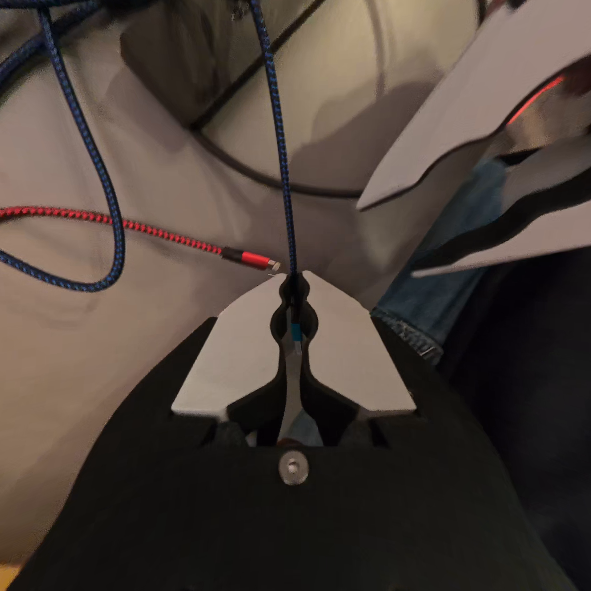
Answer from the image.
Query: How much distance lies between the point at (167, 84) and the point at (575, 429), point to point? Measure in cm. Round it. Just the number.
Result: 27
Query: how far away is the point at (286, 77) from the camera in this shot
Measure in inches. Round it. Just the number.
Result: 5
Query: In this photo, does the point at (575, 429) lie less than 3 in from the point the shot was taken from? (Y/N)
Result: N
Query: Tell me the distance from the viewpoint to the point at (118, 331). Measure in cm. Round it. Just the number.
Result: 12
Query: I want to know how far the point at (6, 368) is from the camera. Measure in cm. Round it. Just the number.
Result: 11
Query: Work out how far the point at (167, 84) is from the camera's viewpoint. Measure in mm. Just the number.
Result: 95
